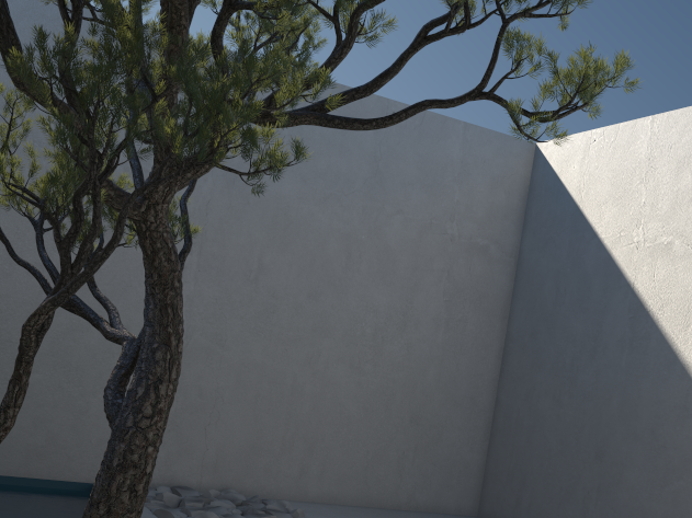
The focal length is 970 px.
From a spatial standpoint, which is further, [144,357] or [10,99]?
[10,99]

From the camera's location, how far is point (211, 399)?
609 centimetres

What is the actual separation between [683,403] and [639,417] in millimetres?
357

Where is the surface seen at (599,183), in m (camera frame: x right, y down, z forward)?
(1.66, -0.50, 6.32)

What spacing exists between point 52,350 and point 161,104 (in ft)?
11.4

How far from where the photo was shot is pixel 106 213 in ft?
11.2

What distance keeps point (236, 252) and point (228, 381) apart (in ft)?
2.68

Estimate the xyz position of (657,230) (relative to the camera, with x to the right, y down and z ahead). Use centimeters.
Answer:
(185, -17, 571)

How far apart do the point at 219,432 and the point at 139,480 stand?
10.7 feet

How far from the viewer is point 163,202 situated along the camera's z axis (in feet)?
10.0

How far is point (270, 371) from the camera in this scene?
20.5ft

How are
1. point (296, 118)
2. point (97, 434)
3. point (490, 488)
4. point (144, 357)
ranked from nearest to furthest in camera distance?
point (296, 118) < point (144, 357) < point (97, 434) < point (490, 488)

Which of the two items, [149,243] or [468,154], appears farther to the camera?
[468,154]

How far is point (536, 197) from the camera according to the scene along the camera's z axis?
6.96 metres

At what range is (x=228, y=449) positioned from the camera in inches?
241

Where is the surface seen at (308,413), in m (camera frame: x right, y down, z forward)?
(-0.25, 1.02, 6.34)

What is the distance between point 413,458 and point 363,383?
2.17 ft

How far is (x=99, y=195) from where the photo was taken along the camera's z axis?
8.32ft

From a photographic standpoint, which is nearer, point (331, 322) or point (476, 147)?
point (331, 322)

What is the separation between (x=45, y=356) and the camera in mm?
5714

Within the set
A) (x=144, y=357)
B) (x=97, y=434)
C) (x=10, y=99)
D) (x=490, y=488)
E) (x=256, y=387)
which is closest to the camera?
(x=144, y=357)

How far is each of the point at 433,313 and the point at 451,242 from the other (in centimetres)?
52

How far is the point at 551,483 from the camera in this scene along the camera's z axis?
613 cm
